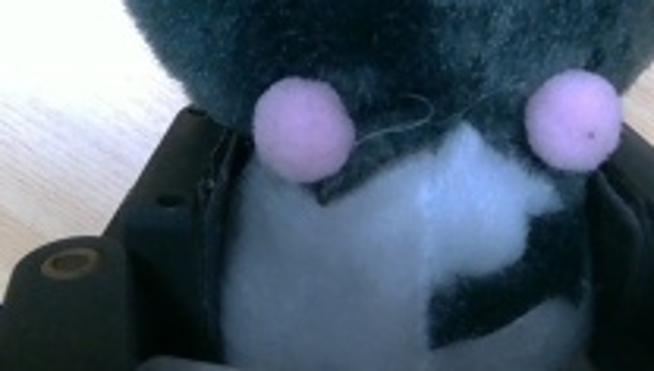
How far back from the lens is the spot at (231, 322)? Approx. 7.9 centimetres.
Depth to the spot at (174, 14), please. Approx. 6.4 centimetres.
Can you tell how far the spot at (444, 117) is from the camera? Approx. 6.1 centimetres.
How far away from the viewer does the spot at (536, 209) sit? Approx. 6.4 centimetres.
In this picture, how far from the camera is the spot at (268, 363)? Approx. 7.4 centimetres.
The spot at (205, 23): more than 8 centimetres from the lens or not? Write 1 for yes and 0 for no. 0
